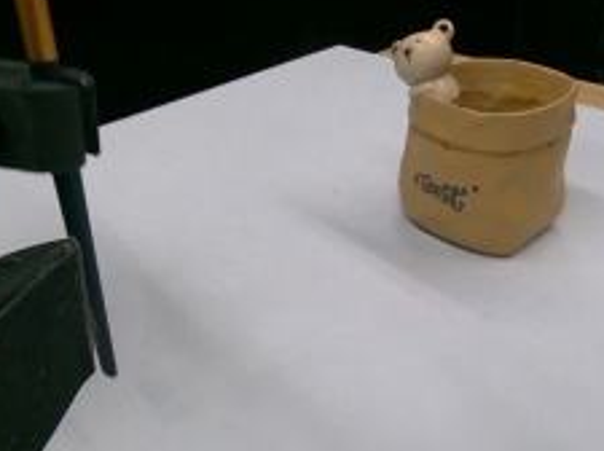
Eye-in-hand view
Q: The tan sack-shaped pot @ (x=481, y=189) width in m?
A: 0.074
Q: The tan sack-shaped pot @ (x=481, y=189) is how far from the camera in m?
A: 0.273
